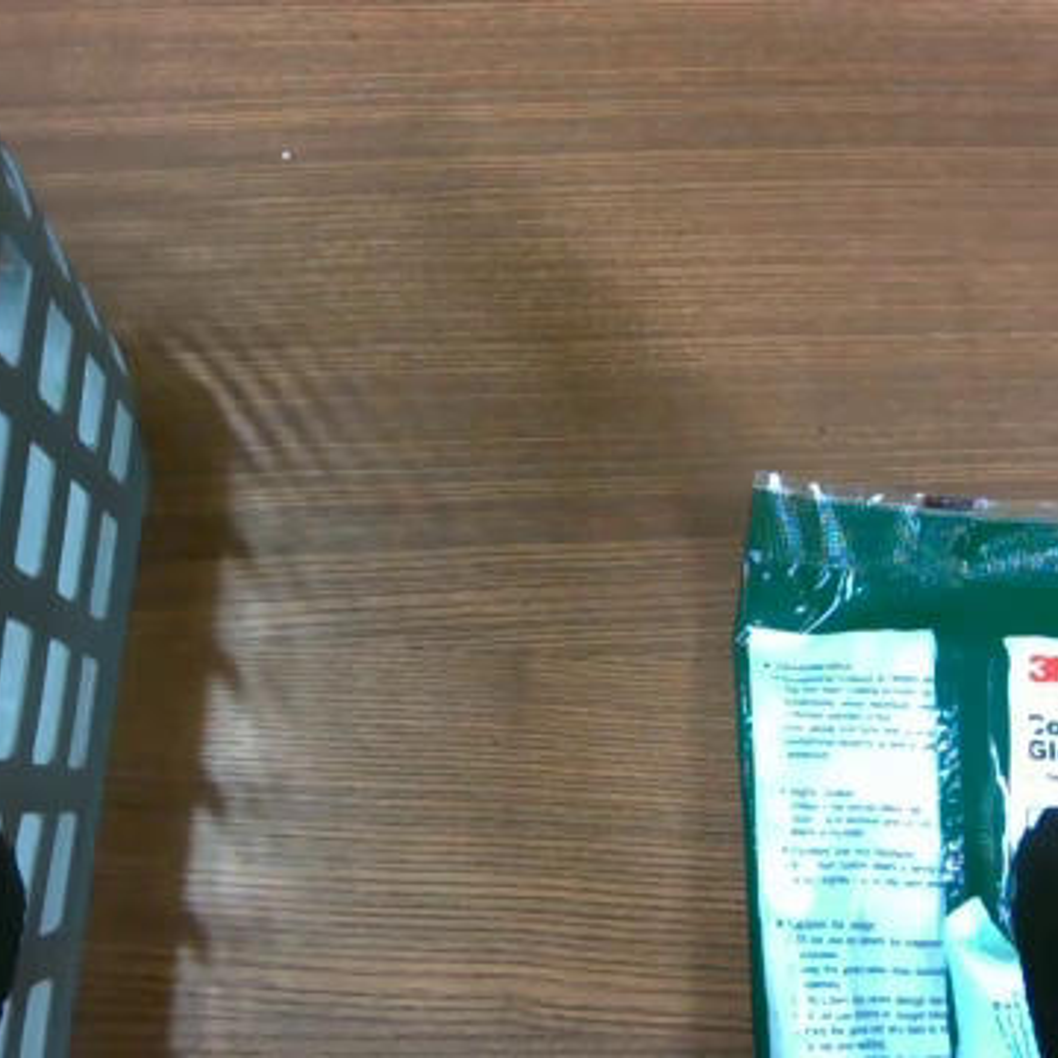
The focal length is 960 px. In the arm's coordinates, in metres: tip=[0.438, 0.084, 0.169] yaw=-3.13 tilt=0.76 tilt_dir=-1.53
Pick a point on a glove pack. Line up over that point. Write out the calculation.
Glove pack: pixel (974, 777)
Spot straight below the gripper: (532, 846)
Error right in the picture: about 0.120 m
Error up in the picture: about 0.019 m
Picture right, in the arm's axes = (cos(yaw), sin(yaw)) = (cos(-3.13), sin(-3.13)) = (-1.000, -0.012)
Picture up, in the arm's axes = (-sin(yaw), cos(yaw)) = (0.012, -1.000)
Move = error right * picture right + error up * picture up = 0.120 * (-1.000, -0.012) + 0.019 * (0.012, -1.000) = (-0.120, -0.020) m
Target = tip + move = (0.438, 0.084) + (-0.120, -0.020) = (0.318, 0.064) m
Distance to move = sqrt((-0.120)^2 + (-0.020)^2) = 0.122 m
Lined up before the move (within 0.02 m)? 0.122 >= 0.02, so no
